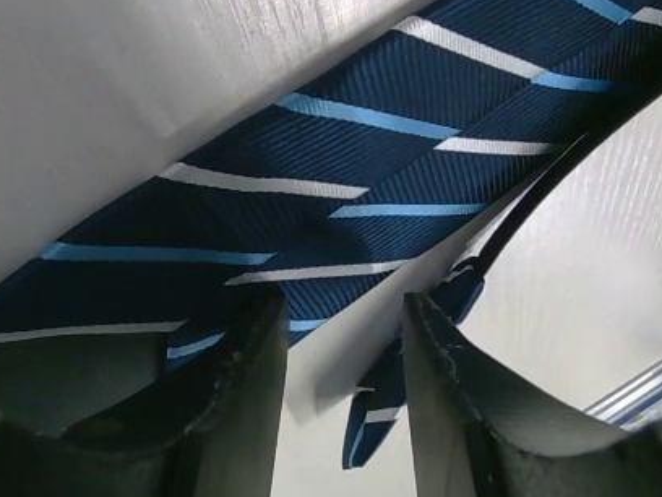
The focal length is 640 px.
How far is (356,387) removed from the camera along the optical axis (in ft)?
0.659

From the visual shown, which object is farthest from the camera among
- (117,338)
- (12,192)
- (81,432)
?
(117,338)

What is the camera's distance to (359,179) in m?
0.132

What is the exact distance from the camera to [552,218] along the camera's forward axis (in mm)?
189

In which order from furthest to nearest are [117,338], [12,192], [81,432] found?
[117,338], [12,192], [81,432]

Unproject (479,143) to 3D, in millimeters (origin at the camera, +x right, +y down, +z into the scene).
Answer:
(34, -24, 143)

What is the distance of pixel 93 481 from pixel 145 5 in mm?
66

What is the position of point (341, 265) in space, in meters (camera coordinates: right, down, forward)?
(0.002, 0.003, 0.151)

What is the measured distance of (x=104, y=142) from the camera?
0.327 feet

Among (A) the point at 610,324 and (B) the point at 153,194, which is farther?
(A) the point at 610,324

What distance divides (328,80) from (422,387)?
0.057 meters

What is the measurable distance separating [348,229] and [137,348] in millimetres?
51

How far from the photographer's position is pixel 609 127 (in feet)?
0.529

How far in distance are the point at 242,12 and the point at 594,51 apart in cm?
8.6

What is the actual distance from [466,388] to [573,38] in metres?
0.085

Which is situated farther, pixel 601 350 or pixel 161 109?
pixel 601 350

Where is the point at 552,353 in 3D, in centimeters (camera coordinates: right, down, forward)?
(9.5, 4.4, 27.3)

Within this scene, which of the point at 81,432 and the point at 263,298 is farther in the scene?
the point at 263,298

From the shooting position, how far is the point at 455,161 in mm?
143

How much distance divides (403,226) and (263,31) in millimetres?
65

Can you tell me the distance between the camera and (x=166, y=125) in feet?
0.337

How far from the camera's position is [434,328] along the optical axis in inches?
4.56

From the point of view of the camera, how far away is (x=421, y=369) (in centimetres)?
11.8
